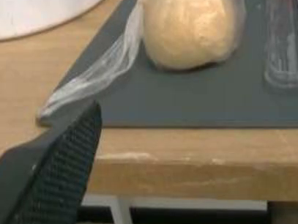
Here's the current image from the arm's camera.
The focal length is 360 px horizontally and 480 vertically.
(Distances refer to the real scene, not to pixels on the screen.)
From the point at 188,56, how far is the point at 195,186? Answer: Approximately 9cm.
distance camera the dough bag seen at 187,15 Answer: About 27cm.
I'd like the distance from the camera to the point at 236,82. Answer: About 26cm from the camera.
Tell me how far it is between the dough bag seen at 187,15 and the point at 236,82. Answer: Roughly 5cm.
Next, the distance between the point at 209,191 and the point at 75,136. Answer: 13cm
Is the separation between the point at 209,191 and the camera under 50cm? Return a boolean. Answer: true
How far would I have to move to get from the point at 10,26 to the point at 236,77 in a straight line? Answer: Roughly 24cm.
